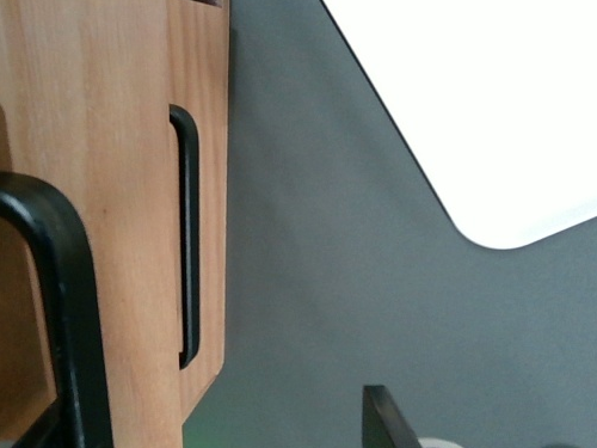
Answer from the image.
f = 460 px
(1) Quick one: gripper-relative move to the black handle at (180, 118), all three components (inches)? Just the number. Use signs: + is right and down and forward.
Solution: [-1.1, -4.1, +4.1]
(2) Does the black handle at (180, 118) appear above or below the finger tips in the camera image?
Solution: above
